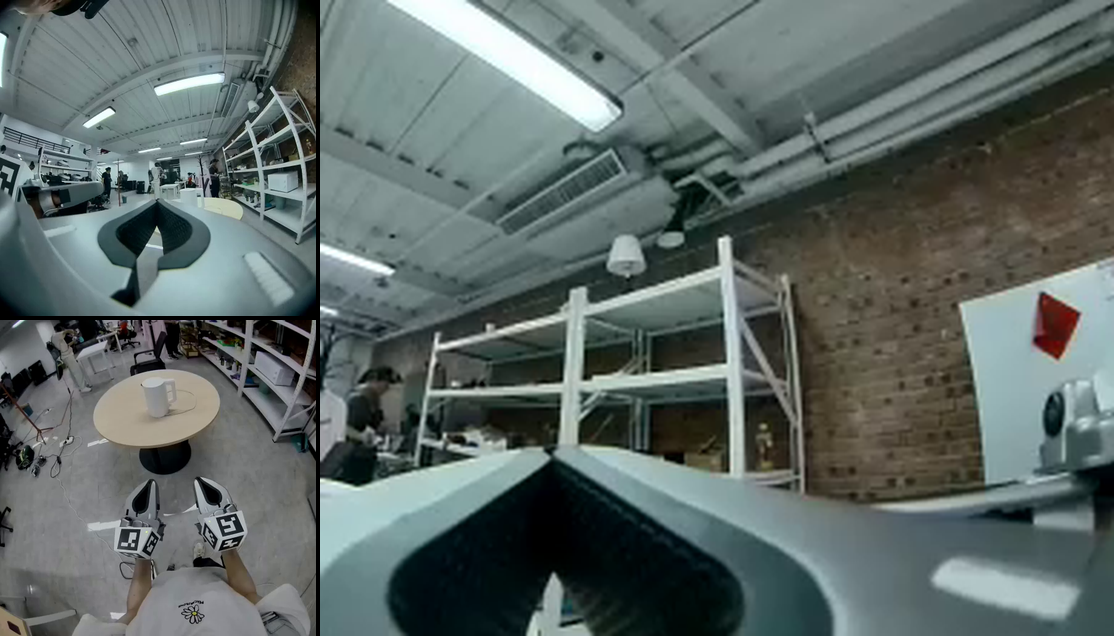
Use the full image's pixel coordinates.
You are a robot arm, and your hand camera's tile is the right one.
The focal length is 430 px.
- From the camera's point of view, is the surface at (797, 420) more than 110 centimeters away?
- Yes.
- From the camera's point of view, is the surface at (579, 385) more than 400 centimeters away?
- No.
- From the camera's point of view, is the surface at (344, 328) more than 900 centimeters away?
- No.
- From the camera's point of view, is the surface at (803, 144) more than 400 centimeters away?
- No.
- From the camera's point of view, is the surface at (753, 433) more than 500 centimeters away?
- No.
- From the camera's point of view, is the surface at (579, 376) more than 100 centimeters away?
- Yes.
